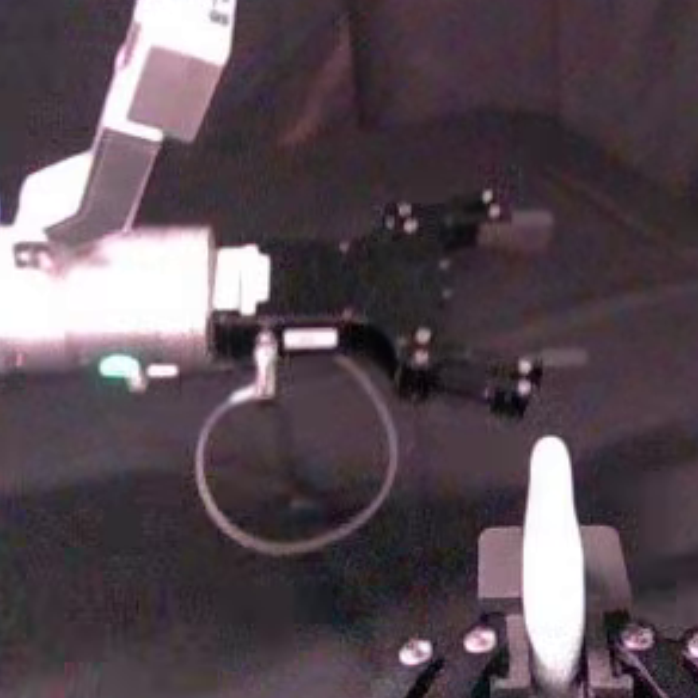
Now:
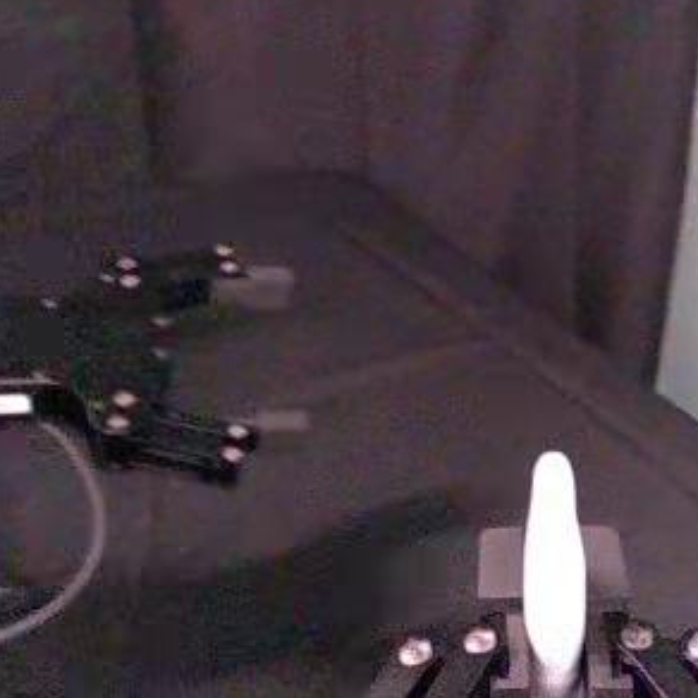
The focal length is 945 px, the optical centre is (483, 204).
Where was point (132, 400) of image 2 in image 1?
[428, 336]
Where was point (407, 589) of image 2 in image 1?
[663, 514]
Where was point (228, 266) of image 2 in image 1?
[492, 211]
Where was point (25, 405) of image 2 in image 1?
[333, 339]
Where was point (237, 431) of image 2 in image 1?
[525, 367]
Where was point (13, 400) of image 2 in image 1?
[323, 335]
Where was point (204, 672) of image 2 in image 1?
hidden
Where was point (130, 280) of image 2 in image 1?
[410, 226]
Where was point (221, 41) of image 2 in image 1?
out of view
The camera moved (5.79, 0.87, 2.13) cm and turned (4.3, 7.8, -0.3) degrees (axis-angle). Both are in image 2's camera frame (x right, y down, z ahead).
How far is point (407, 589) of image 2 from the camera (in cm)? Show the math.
Match in image 1: (663, 514)
Lens distortion: small
Without the rotation = (663, 514) rotated by (-4.3, -7.8, 0.3) degrees = (534, 589)
Shift in x = 534 - 407 = 127 px
Pixels from centre = 534 - 483 = 51 px
Depth = (focal length * move right - pixels from centre * move ahead) / shift = (945 * 5.79 - 51 * 2.13) / 127 = (5471.55 - 108.63) / 127 = 5362.92 / 127 = 42.2 cm
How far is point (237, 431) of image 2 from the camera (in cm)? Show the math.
Match in image 1: (525, 367)
Lens distortion: small
Without the rotation = (525, 367) rotated by (-4.3, -7.8, 0.3) degrees = (395, 442)
Shift in x = 395 - 237 = 158 px
Pixels from centre = 395 - 483 = -88 px
Depth = (focal length * move right - pixels from centre * move ahead) / shift = (945 * 5.79 - (-88) * 2.13) / 158 = (5471.55 - (-187.44)) / 158 = 5658.99 / 158 = 35.8 cm
